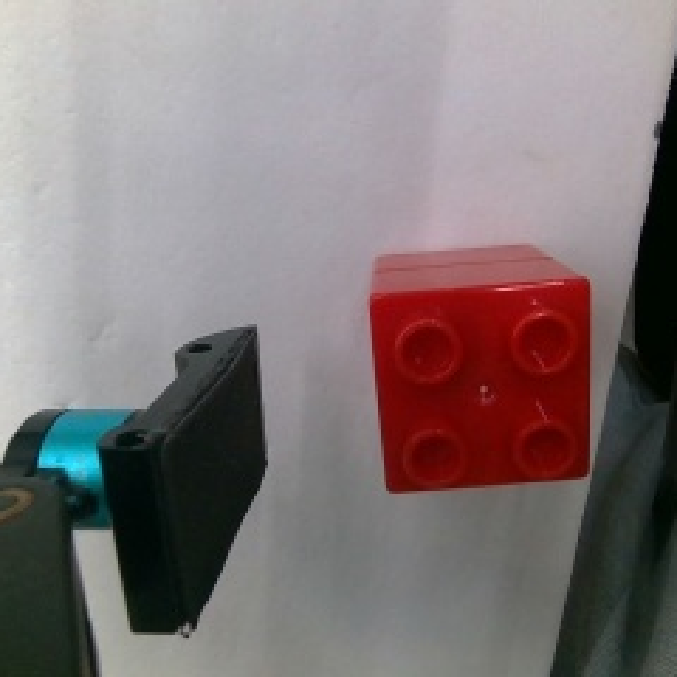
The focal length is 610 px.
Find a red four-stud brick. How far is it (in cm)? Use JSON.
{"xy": [480, 370], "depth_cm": 8.7}
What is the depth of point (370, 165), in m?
0.12
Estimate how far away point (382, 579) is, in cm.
14.1
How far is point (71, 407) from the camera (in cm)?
13.1
